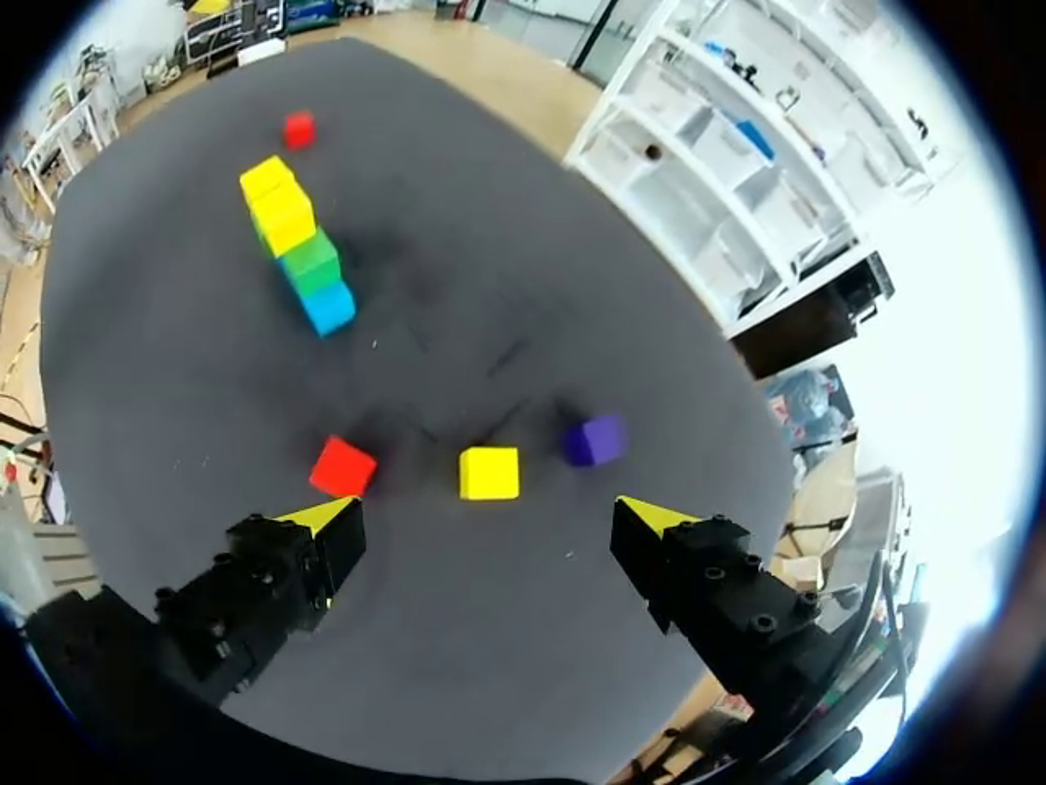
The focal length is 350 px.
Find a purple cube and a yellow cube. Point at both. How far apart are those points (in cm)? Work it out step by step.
Purple cube: pixel (594, 442), depth ≈ 22.8 cm
Yellow cube: pixel (487, 470), depth ≈ 20.2 cm
Gap in the image plane ≈ 7.2 cm
Depth gap = 22.8 − 20.2 = 2.6 cm
Distance = √(gap in the image plane² + depth gap²) = √(7.2² + 2.6²) = 7.7 cm
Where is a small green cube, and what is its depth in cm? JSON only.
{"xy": [311, 262], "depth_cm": 17.8}
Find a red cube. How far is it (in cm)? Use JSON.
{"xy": [344, 473], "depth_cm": 17.6}
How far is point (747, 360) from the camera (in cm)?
141.5
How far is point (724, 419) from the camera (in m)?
0.320
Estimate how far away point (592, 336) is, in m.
0.295
